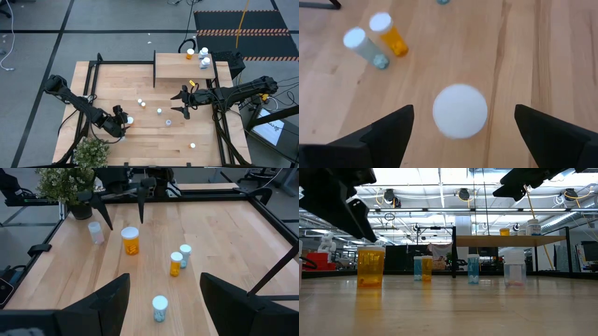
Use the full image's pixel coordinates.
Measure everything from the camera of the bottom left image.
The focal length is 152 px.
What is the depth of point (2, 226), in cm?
198.7
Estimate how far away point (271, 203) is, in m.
2.27
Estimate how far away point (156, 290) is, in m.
0.34
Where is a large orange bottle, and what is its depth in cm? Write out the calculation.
Location: (130, 240)
Edges: (130, 226), (130, 255)
Size in the image = 255 - 226 = 29 px
Actual size ≈ 7.6 cm
Depth = focal length · actual size / size in the image = 152 · 7.6 / 29 = 39.8 cm
